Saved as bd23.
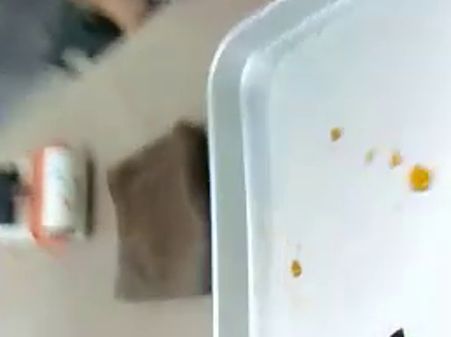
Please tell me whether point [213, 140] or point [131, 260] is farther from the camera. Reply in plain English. It would be point [131, 260].
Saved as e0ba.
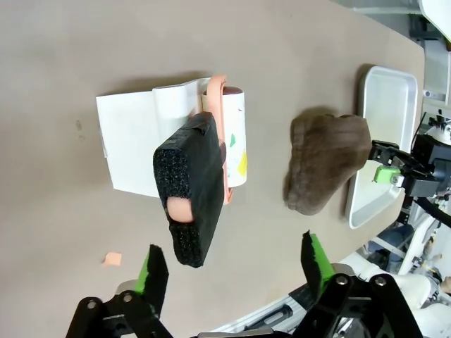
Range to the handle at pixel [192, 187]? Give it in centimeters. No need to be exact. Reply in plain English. It's about 13 cm away.
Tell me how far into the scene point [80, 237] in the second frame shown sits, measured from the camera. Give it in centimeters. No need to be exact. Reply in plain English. It's about 26 cm away.
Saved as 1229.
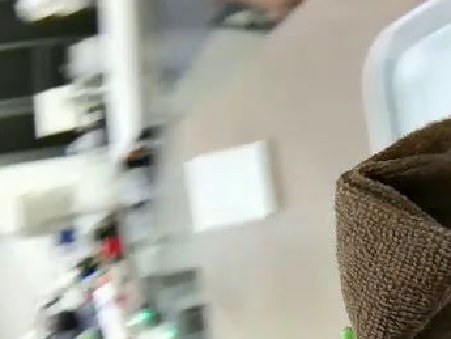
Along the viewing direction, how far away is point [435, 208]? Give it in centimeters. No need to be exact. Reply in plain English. 13 cm, roughly.
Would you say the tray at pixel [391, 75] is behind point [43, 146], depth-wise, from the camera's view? no
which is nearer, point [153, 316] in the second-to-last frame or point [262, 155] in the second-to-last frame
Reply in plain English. Point [153, 316] in the second-to-last frame.
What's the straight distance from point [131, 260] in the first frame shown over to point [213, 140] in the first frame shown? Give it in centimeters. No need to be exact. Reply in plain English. Around 18 cm, point to point.
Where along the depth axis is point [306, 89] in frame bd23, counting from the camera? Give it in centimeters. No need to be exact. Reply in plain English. It's roughly 50 cm from the lens.
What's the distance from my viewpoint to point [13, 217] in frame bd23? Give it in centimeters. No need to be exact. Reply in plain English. Somewhere near 74 cm.
